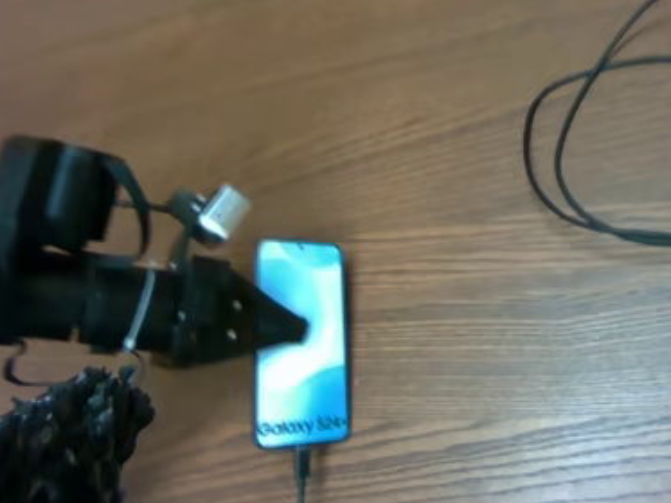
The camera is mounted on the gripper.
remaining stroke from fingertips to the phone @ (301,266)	35.2 cm.
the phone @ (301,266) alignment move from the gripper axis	Left 10.4 cm, then down 19.5 cm.
